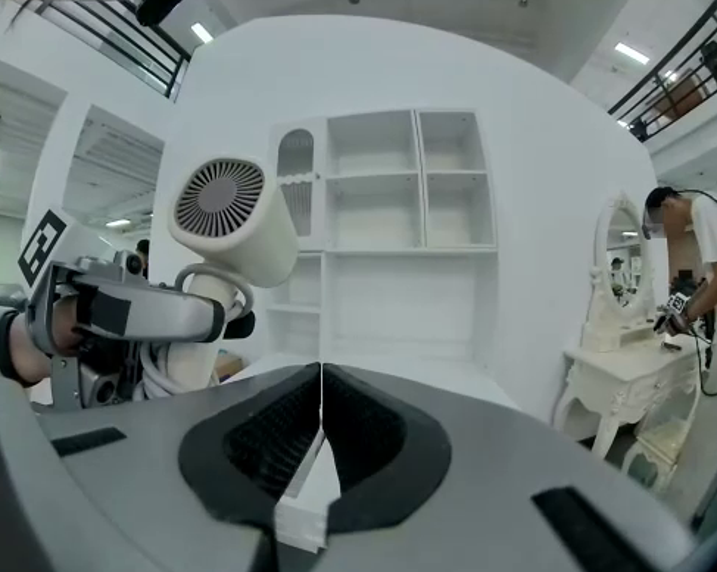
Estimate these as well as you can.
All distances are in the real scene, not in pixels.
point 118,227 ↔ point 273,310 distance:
5.457 m
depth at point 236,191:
0.115 m
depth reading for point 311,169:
0.885 m
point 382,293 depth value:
1.119 m
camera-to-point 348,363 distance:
0.984 m
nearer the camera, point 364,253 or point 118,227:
point 364,253
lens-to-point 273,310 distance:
0.976 m
